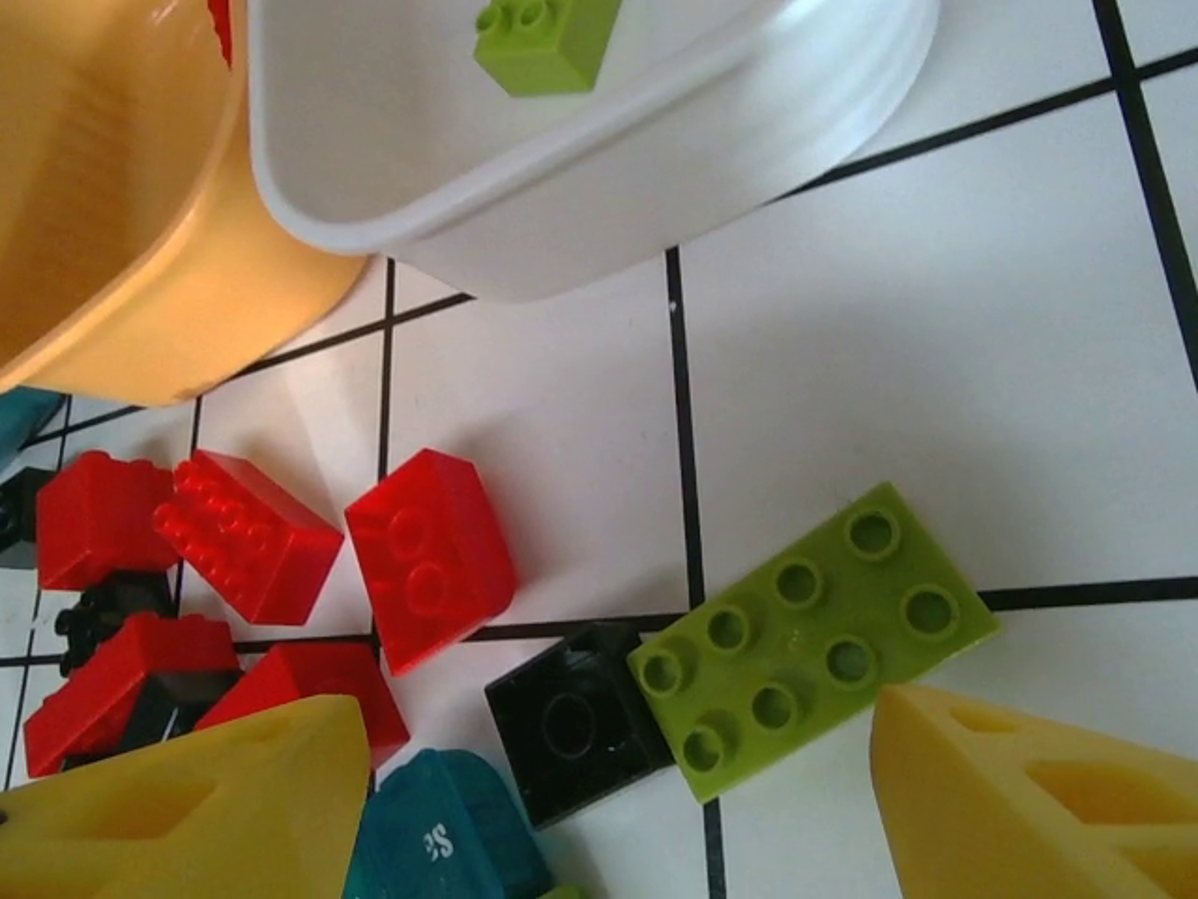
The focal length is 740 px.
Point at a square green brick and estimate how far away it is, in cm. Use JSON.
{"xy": [858, 607], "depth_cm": 13.2}
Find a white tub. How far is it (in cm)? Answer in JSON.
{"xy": [394, 150], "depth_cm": 21.2}
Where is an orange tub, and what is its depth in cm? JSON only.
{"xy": [152, 280], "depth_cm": 19.7}
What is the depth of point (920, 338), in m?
0.155
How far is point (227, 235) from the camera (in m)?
0.198
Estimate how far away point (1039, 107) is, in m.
0.153
